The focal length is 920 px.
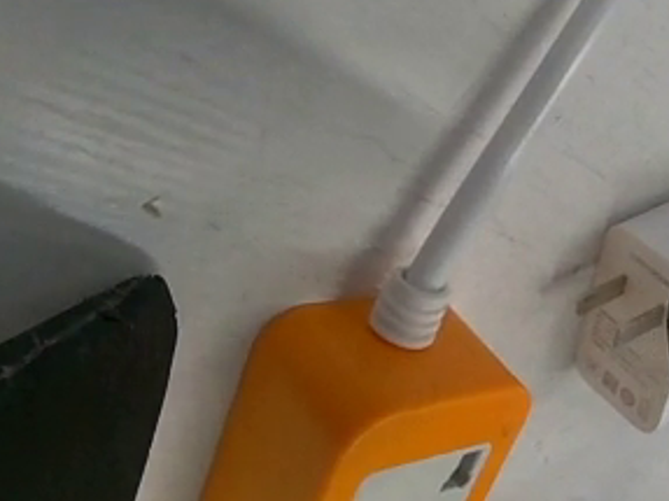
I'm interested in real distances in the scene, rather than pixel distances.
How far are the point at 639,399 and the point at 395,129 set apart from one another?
0.380 feet

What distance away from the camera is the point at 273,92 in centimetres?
14.6

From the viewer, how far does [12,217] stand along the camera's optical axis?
13.5cm

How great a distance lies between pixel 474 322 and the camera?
0.705 feet

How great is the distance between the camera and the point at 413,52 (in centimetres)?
15.6

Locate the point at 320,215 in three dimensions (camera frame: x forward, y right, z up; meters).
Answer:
(0.167, -0.002, 0.006)

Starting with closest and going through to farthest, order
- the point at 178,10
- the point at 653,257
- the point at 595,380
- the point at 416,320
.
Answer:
the point at 178,10 < the point at 416,320 < the point at 653,257 < the point at 595,380

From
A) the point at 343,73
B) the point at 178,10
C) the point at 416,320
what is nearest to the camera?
the point at 178,10

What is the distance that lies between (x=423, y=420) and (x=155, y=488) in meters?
0.056

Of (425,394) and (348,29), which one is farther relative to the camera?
(425,394)

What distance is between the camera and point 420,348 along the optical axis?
178mm

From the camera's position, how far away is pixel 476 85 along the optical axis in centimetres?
16.9

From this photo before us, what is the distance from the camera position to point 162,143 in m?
0.141

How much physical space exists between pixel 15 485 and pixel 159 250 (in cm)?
5.4

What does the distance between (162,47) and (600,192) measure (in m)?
0.120

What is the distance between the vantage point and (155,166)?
0.142 metres

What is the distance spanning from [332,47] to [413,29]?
0.052ft

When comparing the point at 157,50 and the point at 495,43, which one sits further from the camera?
the point at 495,43

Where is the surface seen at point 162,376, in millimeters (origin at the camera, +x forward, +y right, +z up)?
(153, -27, -20)

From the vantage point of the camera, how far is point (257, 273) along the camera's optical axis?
0.167 meters

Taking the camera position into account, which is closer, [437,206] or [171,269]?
[171,269]

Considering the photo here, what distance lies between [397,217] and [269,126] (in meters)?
0.040

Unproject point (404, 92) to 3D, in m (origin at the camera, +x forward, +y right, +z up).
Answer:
(0.160, 0.013, 0.028)
